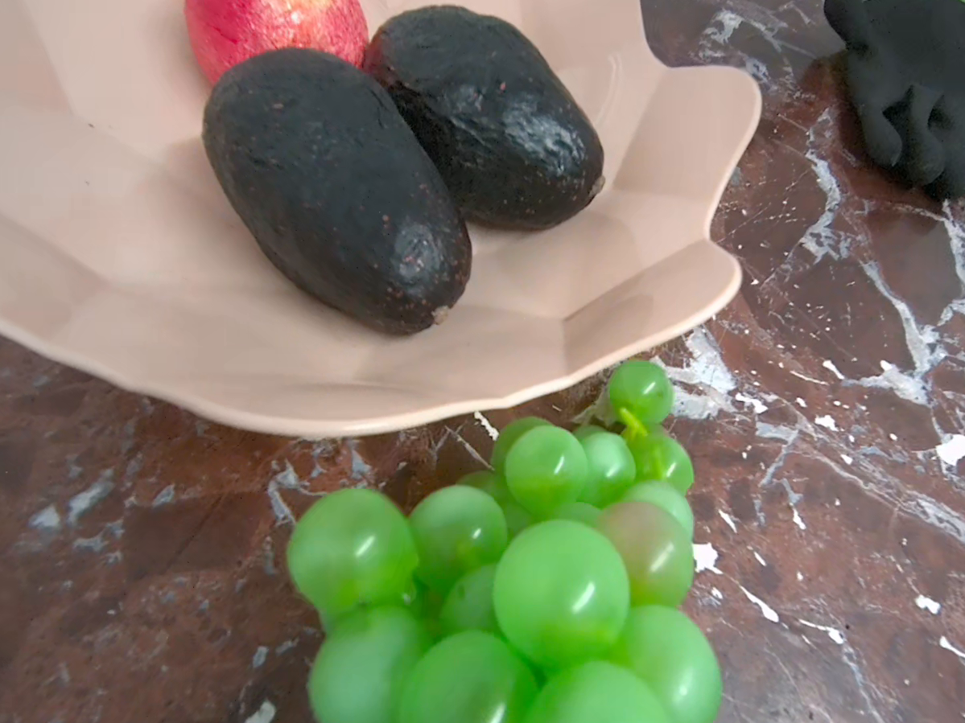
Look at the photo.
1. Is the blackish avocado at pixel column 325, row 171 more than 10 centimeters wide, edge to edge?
no
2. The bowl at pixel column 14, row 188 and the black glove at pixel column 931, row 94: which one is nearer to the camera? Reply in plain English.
Measured from the camera, the closer of the bowl at pixel column 14, row 188 and the black glove at pixel column 931, row 94 is the bowl.
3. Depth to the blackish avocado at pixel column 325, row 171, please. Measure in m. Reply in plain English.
The z-distance from the camera to the blackish avocado at pixel column 325, row 171 is 0.141 meters.
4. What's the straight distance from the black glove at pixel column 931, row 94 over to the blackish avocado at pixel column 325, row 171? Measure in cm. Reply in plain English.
The straight-line distance between the black glove at pixel column 931, row 94 and the blackish avocado at pixel column 325, row 171 is 37.5 centimeters.
